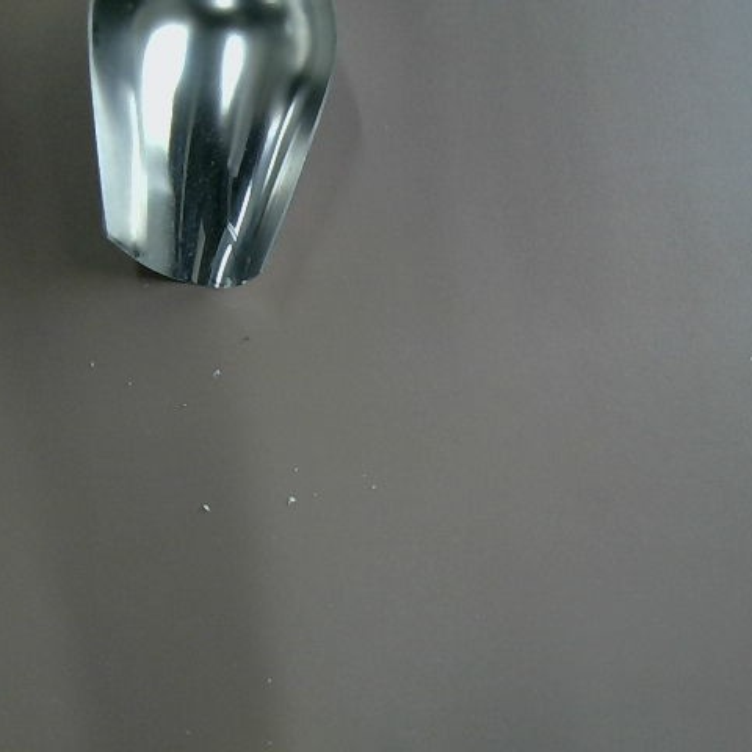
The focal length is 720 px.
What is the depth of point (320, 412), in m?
0.33
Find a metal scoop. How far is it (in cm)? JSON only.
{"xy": [209, 86], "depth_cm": 29.6}
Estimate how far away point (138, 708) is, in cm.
34.1
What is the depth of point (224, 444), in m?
0.33
